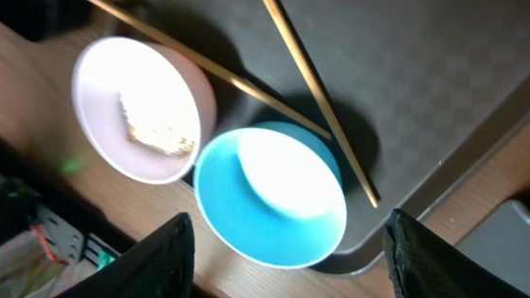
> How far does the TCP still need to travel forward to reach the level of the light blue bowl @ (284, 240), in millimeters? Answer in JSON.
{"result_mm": 128}
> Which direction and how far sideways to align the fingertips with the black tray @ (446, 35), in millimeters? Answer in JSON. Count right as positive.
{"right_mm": 103}
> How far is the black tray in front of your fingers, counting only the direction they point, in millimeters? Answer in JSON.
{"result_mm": 133}
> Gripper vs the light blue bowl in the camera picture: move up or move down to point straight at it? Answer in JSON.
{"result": "down"}
